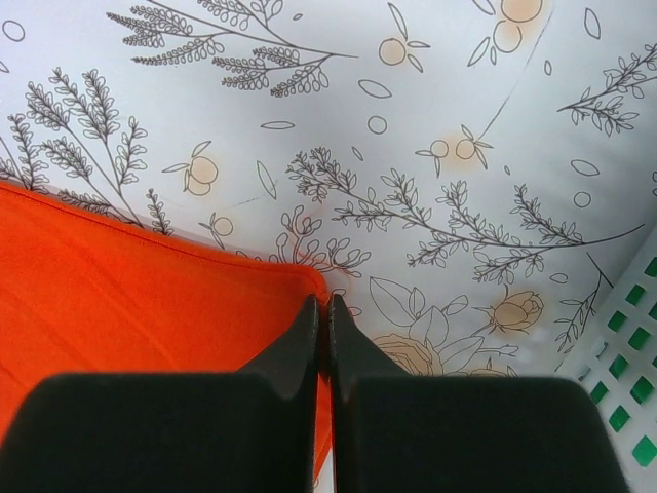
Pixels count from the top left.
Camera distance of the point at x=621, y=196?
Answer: 5.7 inches.
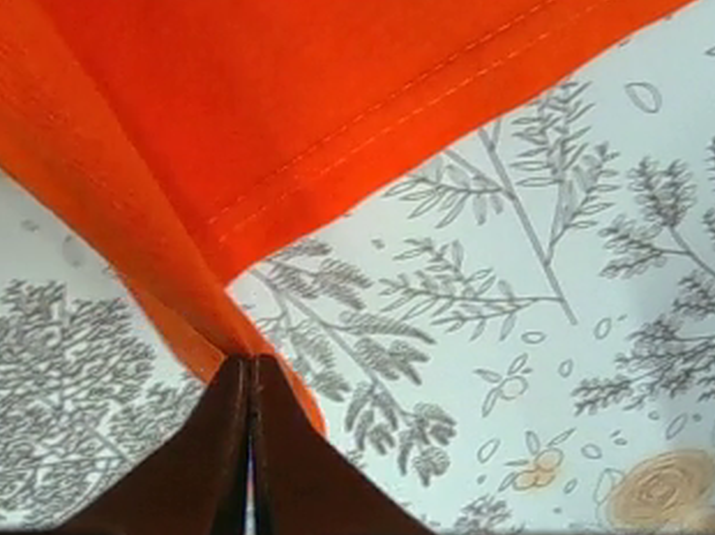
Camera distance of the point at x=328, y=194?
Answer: 7.9 inches.
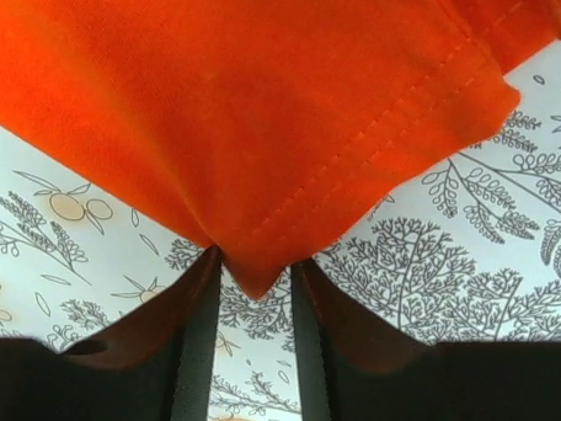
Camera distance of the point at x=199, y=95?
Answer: 4.6 inches.
